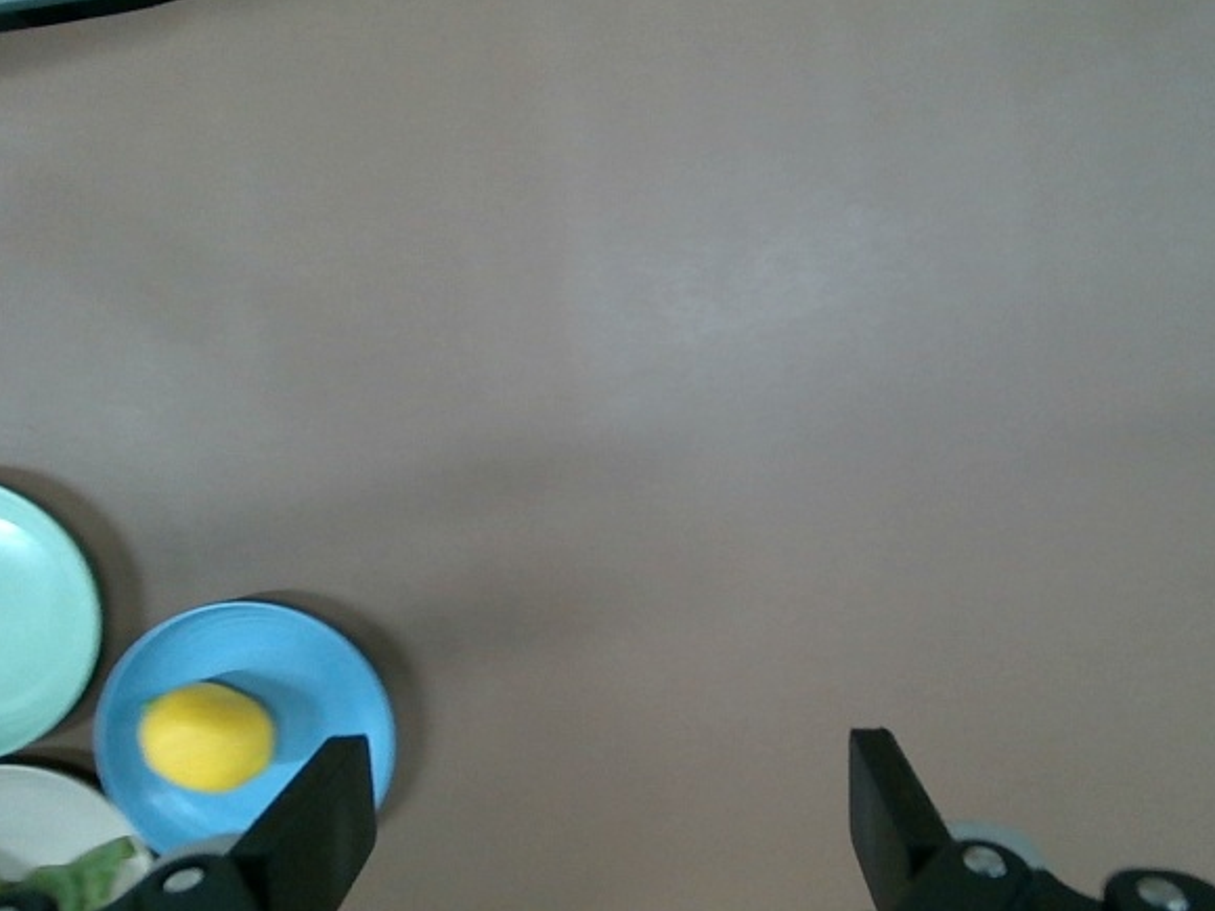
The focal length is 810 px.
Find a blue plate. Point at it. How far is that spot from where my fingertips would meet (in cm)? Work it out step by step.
Where the fingertips would meet: at (613, 742), depth ≈ 16.4 cm
Blue plate: at (269, 652), depth ≈ 57.4 cm
Forward = object depth − fingertip depth = 57.4 − 16.4 = 41.0 cm
Right of the fingertips ≈ -27.3 cm
Down from the fingertips ≈ 8.6 cm
Total distance = √(forward² + right² + down²) = √(41.0² + (-27.3)² + 8.6²) = 50.0 cm
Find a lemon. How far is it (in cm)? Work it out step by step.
Pixel: (208, 736)
Edges: (207, 683), (207, 792)
Size in pixels = 792 − 683 = 109 px
True size ≈ 7.0 cm
Distance from the camera = focal length × true size / size in pixels = 810 × 7.0 / 109 = 52.0 cm
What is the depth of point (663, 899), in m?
0.61
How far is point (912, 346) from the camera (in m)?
0.58
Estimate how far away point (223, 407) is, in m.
0.57
